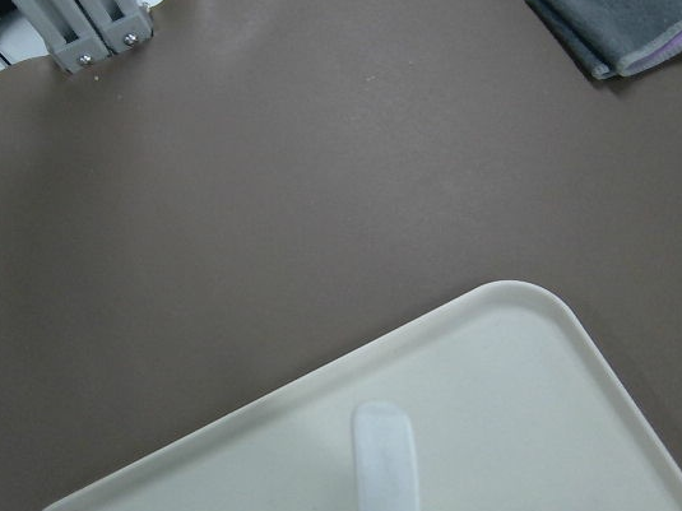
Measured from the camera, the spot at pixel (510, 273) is 31.9 cm away.
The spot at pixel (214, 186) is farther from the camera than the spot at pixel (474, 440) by 7.2 cm.
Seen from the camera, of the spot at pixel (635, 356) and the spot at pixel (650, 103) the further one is the spot at pixel (650, 103).
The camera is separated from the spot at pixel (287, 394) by 30.4 cm.
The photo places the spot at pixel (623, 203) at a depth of 32.6 cm.
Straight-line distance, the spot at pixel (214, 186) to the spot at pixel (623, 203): 23.6 cm.
